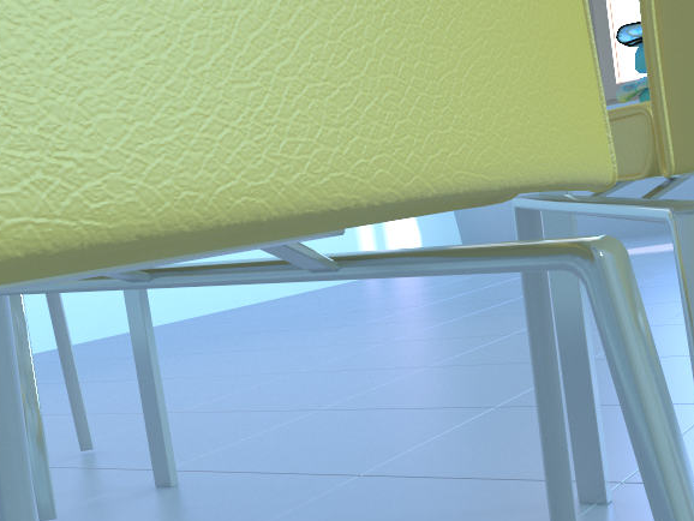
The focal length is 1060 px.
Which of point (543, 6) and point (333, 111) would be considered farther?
point (543, 6)

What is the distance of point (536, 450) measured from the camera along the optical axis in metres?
1.36

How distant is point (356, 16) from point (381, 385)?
6.10 ft

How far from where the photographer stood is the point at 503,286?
3.87m

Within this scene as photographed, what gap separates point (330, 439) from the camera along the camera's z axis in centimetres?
162

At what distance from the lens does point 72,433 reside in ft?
6.63

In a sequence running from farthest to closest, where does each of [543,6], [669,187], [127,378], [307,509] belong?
[127,378]
[307,509]
[669,187]
[543,6]

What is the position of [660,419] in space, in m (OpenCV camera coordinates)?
(0.11, 0.05, 0.36)

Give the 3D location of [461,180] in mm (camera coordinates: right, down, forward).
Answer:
(27, -19, 250)

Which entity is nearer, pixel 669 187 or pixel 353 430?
pixel 669 187

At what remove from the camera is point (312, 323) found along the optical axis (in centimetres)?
352

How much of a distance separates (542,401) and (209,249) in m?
0.74

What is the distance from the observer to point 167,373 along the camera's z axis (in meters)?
2.73

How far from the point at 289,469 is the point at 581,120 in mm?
1187

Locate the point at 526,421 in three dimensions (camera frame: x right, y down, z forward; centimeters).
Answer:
(26, 24, 154)

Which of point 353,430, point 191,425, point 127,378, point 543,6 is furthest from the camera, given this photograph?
point 127,378

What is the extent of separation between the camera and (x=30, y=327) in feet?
12.9

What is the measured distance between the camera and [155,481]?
1471mm

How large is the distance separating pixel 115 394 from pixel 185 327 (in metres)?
1.64

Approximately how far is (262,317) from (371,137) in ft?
12.6

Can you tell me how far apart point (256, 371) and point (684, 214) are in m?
2.04

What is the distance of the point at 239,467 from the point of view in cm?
152

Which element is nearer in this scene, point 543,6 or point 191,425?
point 543,6
